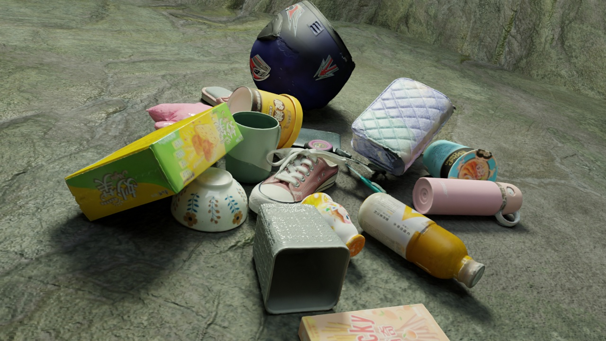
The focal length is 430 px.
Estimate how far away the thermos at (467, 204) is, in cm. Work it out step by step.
Opposite edges: (412, 191), (521, 207)
Physical size parallel to the image plane ≈ 19.8 cm
Size in the image = √((521 − 412)² + (207 − 191)²) = 110 px
Distance = focal length × physical size / size in the image = 430 × 19.8 / 110 = 77.4 cm
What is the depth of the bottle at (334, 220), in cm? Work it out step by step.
Opposite edges: (310, 194), (361, 250)
Physical size parallel to the image plane ≈ 10.8 cm
Size in the image = √((361 − 310)² + (250 − 194)²) = 76 px
Distance = focal length × physical size / size in the image = 430 × 10.8 / 76 = 61.1 cm
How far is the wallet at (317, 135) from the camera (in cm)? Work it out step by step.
Opposite edges: (296, 139), (341, 146)
Physical size parallel to the image plane ≈ 10.0 cm
Size in the image = √((341 − 296)² + (146 − 139)²) = 46 px
Distance = focal length × physical size / size in the image = 430 × 10.0 / 46 = 93.5 cm
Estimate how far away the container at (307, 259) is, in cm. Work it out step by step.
Opposite edges: (301, 203), (301, 312)
Physical size parallel to the image plane ≈ 13.3 cm
Size in the image = 312 − 203 = 109 px
Distance = focal length × physical size / size in the image = 430 × 13.3 / 109 = 52.5 cm
